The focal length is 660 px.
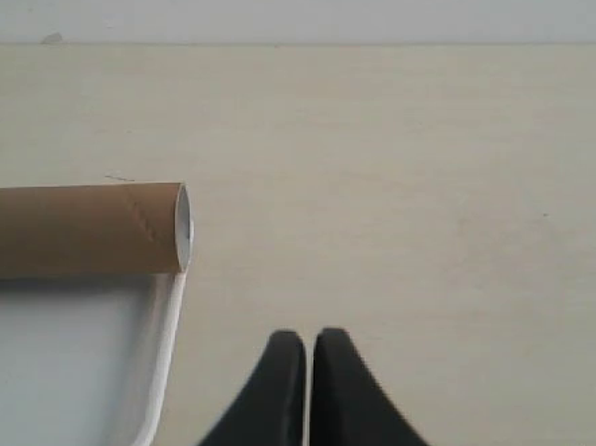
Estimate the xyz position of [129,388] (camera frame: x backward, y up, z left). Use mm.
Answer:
(-332, -81, 82)

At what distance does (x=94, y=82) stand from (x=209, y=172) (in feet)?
0.605

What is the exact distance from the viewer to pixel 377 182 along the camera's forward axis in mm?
472

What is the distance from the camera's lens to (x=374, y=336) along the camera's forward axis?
35.7 centimetres

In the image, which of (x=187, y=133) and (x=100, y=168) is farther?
(x=187, y=133)

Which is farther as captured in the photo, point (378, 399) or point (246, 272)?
point (246, 272)

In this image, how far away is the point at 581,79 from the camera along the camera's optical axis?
0.604 metres

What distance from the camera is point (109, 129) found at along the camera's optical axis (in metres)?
0.529

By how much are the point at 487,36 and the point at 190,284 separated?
428 millimetres

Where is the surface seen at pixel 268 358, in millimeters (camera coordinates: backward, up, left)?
(-104, -21, 5)

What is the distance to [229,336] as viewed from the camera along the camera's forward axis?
1.171 ft

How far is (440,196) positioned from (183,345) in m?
0.208

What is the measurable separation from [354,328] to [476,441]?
0.282 feet

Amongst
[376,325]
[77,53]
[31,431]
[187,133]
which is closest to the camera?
[31,431]

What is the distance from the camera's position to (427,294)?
0.381 metres

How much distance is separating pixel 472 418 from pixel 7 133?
40.4 cm

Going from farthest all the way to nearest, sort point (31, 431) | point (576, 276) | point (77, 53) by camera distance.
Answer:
1. point (77, 53)
2. point (576, 276)
3. point (31, 431)

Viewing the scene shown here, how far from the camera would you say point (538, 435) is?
0.309m

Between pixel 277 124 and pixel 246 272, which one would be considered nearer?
pixel 246 272

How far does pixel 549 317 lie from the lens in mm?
368

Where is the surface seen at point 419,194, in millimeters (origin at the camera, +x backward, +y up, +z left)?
(-460, 20, -85)

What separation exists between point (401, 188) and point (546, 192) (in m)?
0.101

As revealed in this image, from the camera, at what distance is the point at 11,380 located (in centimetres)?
33.6
